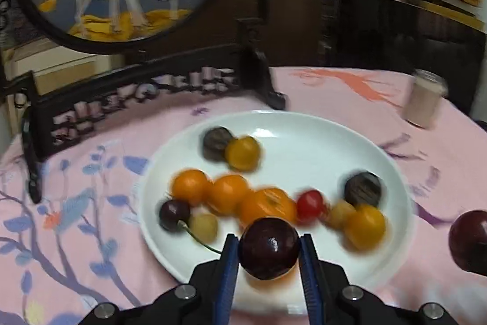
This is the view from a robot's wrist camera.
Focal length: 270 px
**Question:** In the camera's image, would moving the pale can at pixel (426, 100) straight to the left head it toward the dark cherry at pixel (268, 254)?
**Answer:** Yes

**Question:** If the dark cherry at pixel (268, 254) were picked up and set down right beside the pale can at pixel (426, 100), would it have moved mostly away from the camera or toward the camera?
**Answer:** Away from the camera

**Question:** Is it wrong to say the pale can at pixel (426, 100) isn't to the left of the red tomato at pixel (310, 203)?
**Answer:** No

**Question:** In a largest-first ranking, would it be wrong to place the dark cherry at pixel (268, 254) ahead of the pale can at pixel (426, 100)?
**Answer:** Yes

**Question:** Which of the pale can at pixel (426, 100) or the red tomato at pixel (310, 203) could be photographed in full against the smaller backdrop?
**Answer:** The red tomato

**Question:** After turning the picture upside down, would the red tomato at pixel (310, 203) end up nearer the top edge than the pale can at pixel (426, 100)?
**Answer:** Yes

